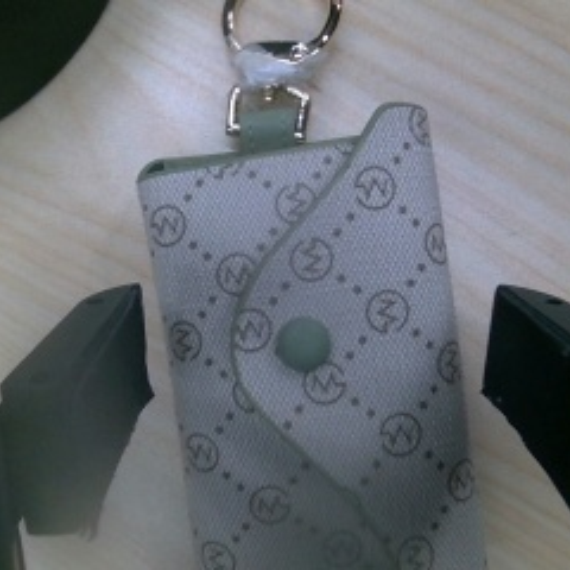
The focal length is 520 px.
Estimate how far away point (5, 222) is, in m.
0.129
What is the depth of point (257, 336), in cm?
10.0
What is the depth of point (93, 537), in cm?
13.3
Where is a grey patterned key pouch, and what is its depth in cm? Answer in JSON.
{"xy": [302, 357], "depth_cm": 9.9}
